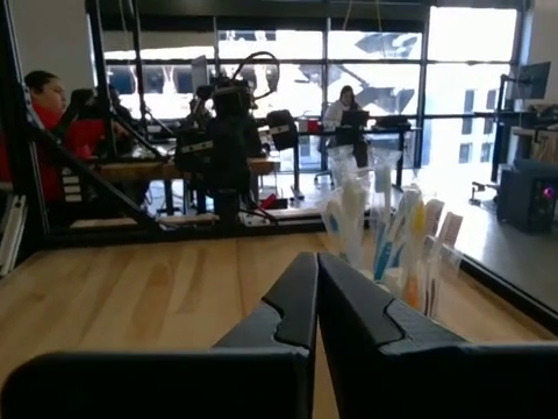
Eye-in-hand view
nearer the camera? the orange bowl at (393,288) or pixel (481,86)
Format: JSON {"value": null}
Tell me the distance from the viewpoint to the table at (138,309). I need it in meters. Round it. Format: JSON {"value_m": 0.5}
